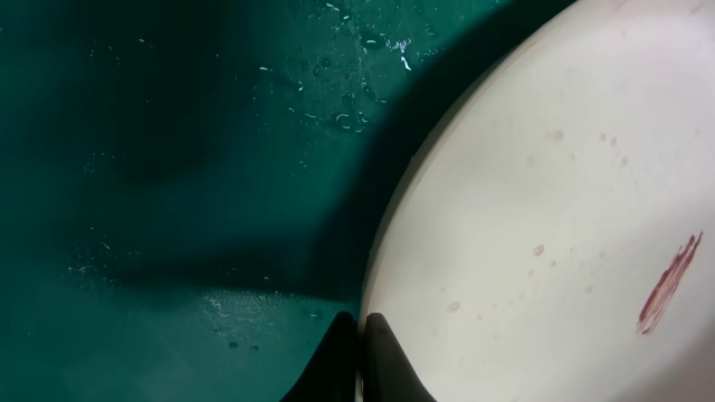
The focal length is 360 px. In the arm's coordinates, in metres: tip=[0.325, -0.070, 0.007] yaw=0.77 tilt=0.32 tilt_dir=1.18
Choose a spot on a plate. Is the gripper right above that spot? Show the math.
Plate: pixel (558, 201)
Going straight down, the gripper lands at: (344, 303)
Error right in the image ≈ 0.069 m
Error up in the image ≈ 0.027 m
Image right, in the arm's axes = (cos(yaw), sin(yaw)) = (cos(0.77), sin(0.77)) = (0.718, 0.696)
Image up, in the arm's axes = (-sin(yaw), cos(yaw)) = (-0.696, 0.718)
Move = error right * image right + error up * image up = 0.069 * (0.718, 0.696) + 0.027 * (-0.696, 0.718) = (0.031, 0.067) m
Target = tip + move = (0.325, -0.070) + (0.031, 0.067) = (0.356, -0.003) m
Length of the move = sqrt(0.031^2 + 0.067^2) = 0.074 m
Lined up (within 0.02 m)? 0.074 >= 0.02, so no
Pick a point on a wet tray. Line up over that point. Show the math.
Wet tray: pixel (168, 168)
Going straight down, the gripper lands at: (344, 303)
Error right in the image ≈ -0.040 m
Error up in the image ≈ 0.043 m
Image right, in the arm's axes = (cos(yaw), sin(yaw)) = (cos(0.77), sin(0.77)) = (0.718, 0.696)
Image up, in the arm's axes = (-sin(yaw), cos(yaw)) = (-0.696, 0.718)
Move = error right * image right + error up * image up = -0.040 * (0.718, 0.696) + 0.043 * (-0.696, 0.718) = (-0.059, 0.003) m
Target = tip + move = (0.325, -0.070) + (-0.059, 0.003) = (0.266, -0.067) m
Length of the move = sqrt((-0.059)^2 + 0.003^2) = 0.059 m
Lined up before moving (within 0.02 m)? 0.059 >= 0.02, so no
